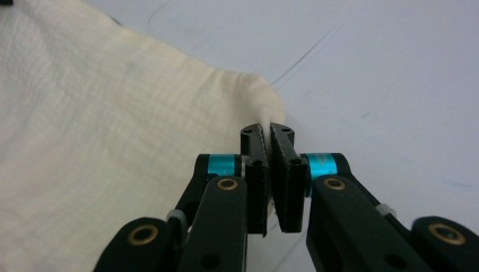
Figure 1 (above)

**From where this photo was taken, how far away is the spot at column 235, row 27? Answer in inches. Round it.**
8 in.

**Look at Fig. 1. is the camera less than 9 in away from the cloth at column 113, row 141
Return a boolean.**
True

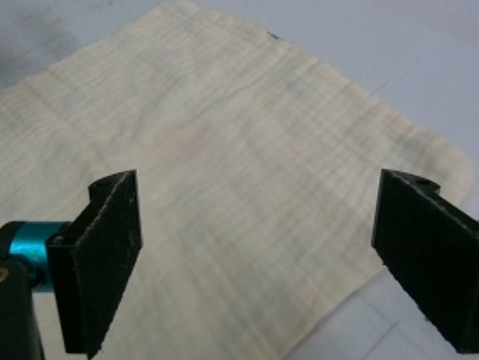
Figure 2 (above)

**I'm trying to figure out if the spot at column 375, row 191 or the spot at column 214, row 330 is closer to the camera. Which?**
The spot at column 214, row 330.

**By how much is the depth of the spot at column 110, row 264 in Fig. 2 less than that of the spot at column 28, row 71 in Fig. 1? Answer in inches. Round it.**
5 in.

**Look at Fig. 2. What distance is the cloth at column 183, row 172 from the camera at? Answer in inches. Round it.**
8 in.

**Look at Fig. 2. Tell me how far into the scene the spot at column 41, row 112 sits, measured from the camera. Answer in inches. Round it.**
11 in.

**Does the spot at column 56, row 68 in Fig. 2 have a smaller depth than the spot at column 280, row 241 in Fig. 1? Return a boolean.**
False

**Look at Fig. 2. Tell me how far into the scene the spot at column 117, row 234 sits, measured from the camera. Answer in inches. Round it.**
3 in.

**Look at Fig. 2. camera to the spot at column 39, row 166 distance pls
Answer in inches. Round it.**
9 in.

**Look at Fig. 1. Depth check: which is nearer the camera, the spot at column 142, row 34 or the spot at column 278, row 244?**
The spot at column 278, row 244.

